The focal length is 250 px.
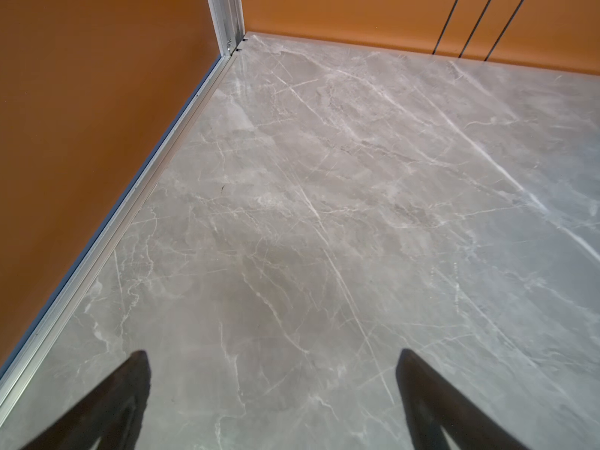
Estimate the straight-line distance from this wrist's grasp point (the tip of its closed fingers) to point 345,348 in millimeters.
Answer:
126

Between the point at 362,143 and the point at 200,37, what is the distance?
298 millimetres

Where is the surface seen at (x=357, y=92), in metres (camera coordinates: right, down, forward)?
(0.074, -0.166, 0.343)

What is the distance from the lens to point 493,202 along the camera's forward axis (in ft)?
0.881

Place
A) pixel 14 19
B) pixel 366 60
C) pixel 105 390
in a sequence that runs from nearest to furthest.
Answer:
pixel 105 390 → pixel 14 19 → pixel 366 60

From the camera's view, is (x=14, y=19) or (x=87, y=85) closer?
(x=14, y=19)

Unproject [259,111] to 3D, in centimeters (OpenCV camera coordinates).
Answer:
(-5.5, -13.9, 32.6)

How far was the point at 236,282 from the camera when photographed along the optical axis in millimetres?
225

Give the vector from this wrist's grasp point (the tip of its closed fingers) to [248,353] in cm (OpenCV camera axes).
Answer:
(-3.1, 4.6, 10.5)

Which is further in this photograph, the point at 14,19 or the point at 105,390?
the point at 14,19

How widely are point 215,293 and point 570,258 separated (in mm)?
310

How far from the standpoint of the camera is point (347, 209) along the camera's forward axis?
261mm

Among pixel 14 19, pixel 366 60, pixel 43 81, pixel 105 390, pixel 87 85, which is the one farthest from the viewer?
pixel 366 60

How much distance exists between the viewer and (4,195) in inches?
7.36

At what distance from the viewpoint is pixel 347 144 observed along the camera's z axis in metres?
0.301

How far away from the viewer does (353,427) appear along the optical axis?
0.182 m

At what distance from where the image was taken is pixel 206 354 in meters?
0.198

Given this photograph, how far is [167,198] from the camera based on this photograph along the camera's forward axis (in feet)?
0.862

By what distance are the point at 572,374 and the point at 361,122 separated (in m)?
0.273

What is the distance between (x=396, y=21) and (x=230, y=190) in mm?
357

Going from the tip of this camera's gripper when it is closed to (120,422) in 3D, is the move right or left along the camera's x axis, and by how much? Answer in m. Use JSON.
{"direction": "left", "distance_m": 0.045}

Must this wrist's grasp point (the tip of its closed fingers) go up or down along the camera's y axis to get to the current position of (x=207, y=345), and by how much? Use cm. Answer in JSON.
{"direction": "down", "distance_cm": 4.2}

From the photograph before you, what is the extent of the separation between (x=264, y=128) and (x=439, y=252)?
0.229 metres

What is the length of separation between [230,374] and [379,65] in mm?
404

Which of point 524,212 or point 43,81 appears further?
point 524,212

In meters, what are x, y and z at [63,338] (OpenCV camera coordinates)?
(-0.203, 0.092, 0.198)

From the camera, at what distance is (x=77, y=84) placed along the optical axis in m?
0.220
